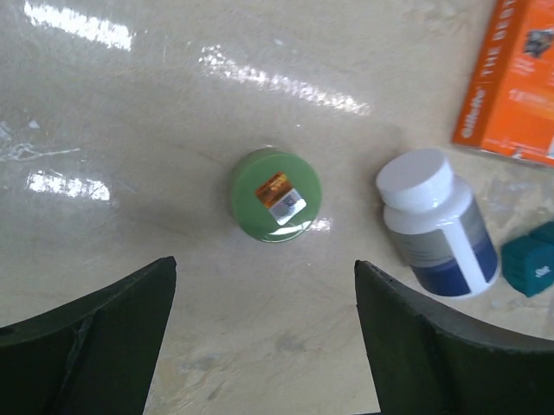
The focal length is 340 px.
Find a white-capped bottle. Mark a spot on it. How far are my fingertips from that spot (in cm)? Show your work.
Where the fingertips would meet: at (263, 266), depth ≈ 14.8 cm
White-capped bottle: at (437, 221), depth ≈ 17.7 cm
Forward = object depth − fingertip depth = 17.7 − 14.8 = 2.9 cm
Right of the fingertips ≈ 9.0 cm
Down from the fingertips ≈ -1.8 cm
Total distance = √(forward² + right² + down²) = √(2.9² + 9.0² + (-1.8)²) = 9.6 cm
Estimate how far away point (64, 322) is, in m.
0.08
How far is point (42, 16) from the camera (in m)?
0.14
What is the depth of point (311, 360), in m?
0.24
